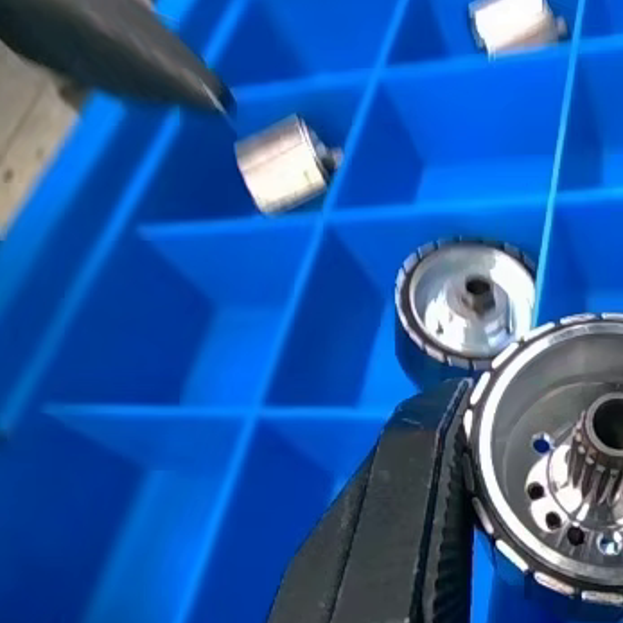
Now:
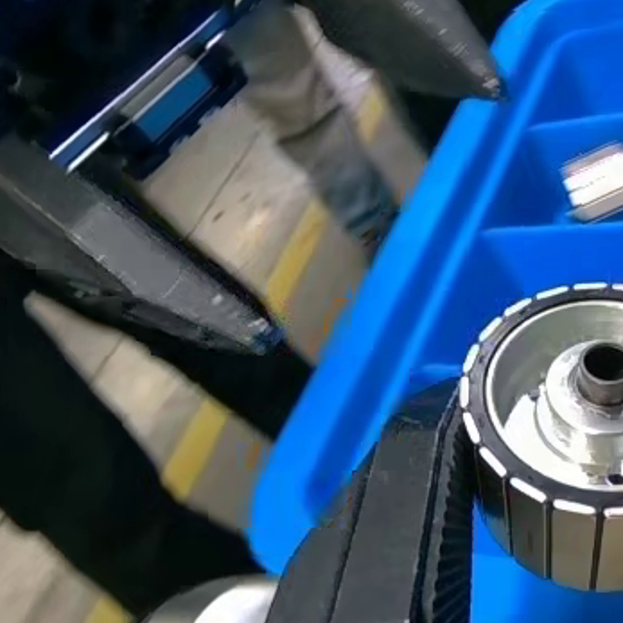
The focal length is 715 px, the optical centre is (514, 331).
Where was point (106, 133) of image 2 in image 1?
out of view
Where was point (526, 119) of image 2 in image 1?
hidden
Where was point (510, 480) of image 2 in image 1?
moved
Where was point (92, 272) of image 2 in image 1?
out of view
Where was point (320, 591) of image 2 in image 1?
on the gripper
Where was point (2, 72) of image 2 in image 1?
out of view
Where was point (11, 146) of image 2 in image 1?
out of view
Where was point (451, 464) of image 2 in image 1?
on the gripper
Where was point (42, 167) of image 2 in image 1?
out of view
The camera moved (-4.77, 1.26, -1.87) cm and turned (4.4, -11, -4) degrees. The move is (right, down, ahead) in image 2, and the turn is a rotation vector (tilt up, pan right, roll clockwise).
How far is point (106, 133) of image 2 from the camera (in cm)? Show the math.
Match in image 1: out of view, so can't triangulate
Estimated depth ≈ 12.4 cm
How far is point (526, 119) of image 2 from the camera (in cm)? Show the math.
Match in image 1: hidden, so can't triangulate
Estimated depth ≈ 22.7 cm
